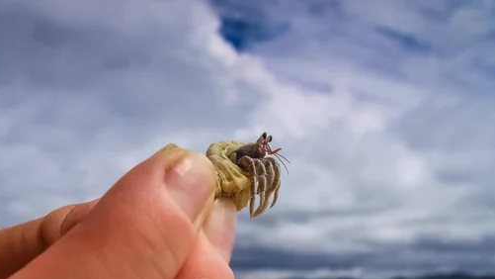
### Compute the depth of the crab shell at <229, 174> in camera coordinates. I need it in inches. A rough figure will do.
7 inches

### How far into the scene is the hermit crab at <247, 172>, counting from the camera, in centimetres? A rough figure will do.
18 centimetres

